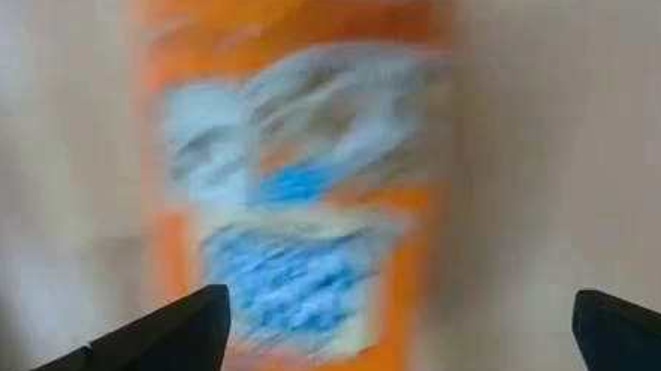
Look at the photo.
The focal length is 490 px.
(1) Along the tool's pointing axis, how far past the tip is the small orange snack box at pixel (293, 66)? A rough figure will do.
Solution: 2 centimetres forward.
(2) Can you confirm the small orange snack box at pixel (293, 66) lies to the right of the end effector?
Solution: No.
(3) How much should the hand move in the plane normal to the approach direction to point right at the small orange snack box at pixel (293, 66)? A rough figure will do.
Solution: 3 centimetres left; 5 centimetres up.
